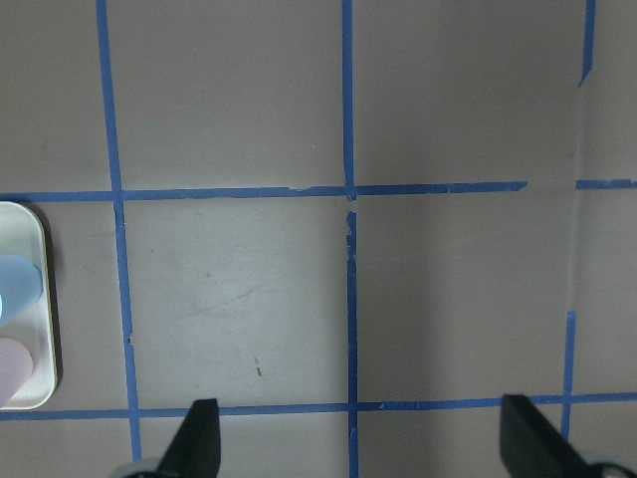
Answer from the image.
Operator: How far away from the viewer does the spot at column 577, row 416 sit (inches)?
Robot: about 20.5 inches
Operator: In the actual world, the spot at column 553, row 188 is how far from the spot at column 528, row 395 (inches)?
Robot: about 9.1 inches
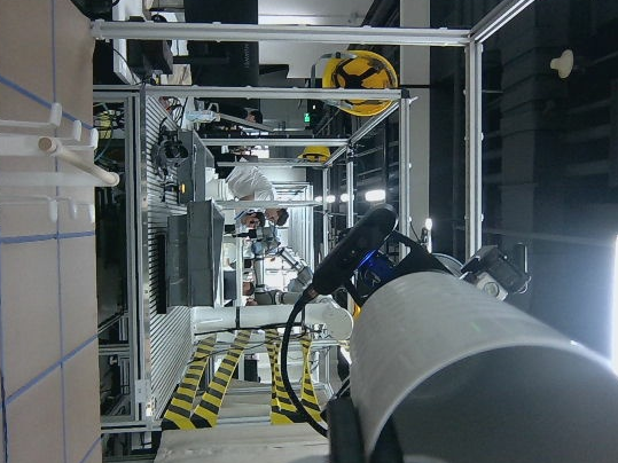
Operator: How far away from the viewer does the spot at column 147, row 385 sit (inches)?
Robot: about 70.8 inches
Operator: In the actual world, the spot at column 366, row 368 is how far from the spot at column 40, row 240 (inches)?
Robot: about 35.6 inches
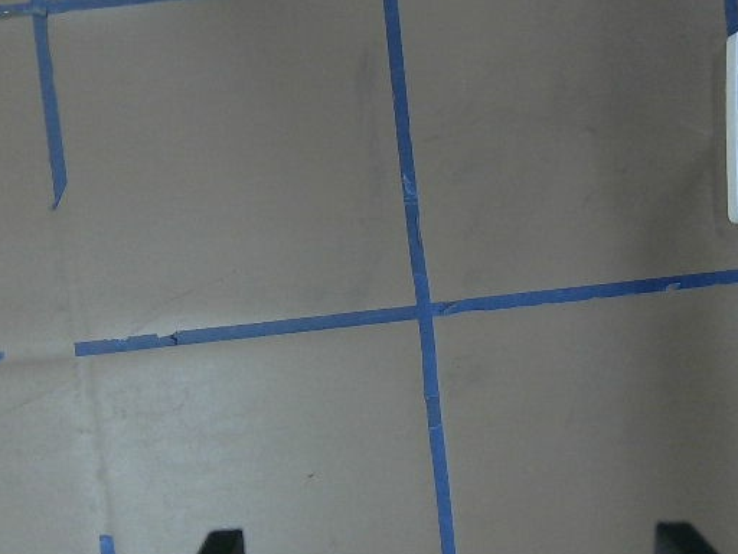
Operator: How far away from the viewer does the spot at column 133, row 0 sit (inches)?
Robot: about 18.7 inches
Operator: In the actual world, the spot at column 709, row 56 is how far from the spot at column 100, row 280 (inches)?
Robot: about 17.9 inches
